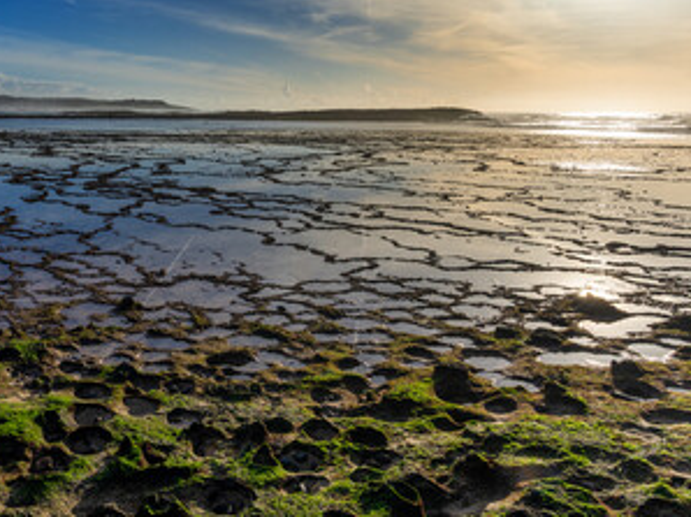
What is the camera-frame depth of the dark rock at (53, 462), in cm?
328.3
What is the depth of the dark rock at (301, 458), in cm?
341.3
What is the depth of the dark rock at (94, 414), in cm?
387.3
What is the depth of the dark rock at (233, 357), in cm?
476.2
